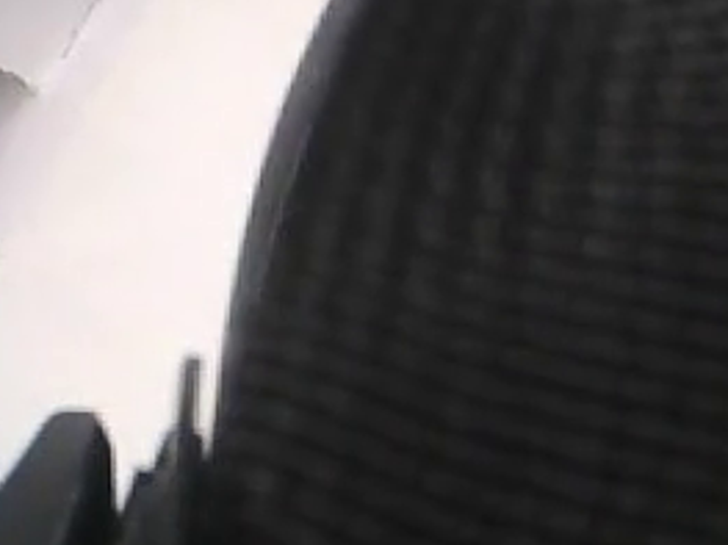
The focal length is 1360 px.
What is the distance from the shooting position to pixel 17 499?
98 mm

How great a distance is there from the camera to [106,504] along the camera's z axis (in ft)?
0.330

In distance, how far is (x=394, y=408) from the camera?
0.270 feet

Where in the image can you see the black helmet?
(660, 228)

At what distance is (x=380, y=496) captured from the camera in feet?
0.268

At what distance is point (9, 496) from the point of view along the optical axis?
0.099m
